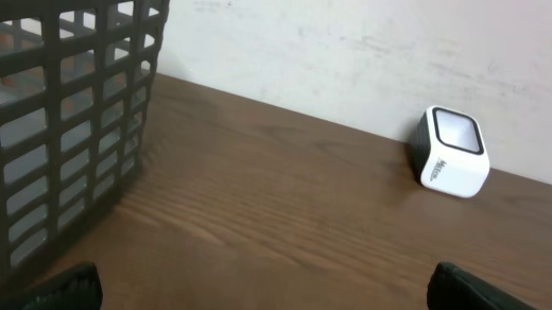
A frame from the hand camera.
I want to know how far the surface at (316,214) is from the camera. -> Roughly 393 millimeters from the viewpoint.
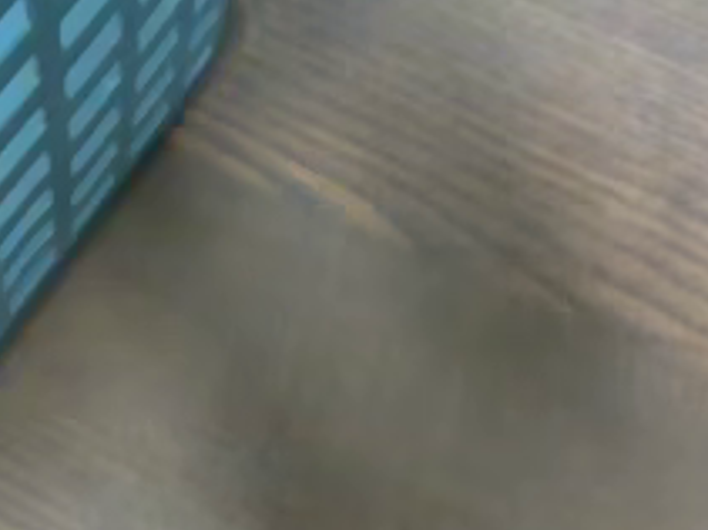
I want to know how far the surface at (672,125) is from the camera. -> Roughly 490 millimeters from the viewpoint.
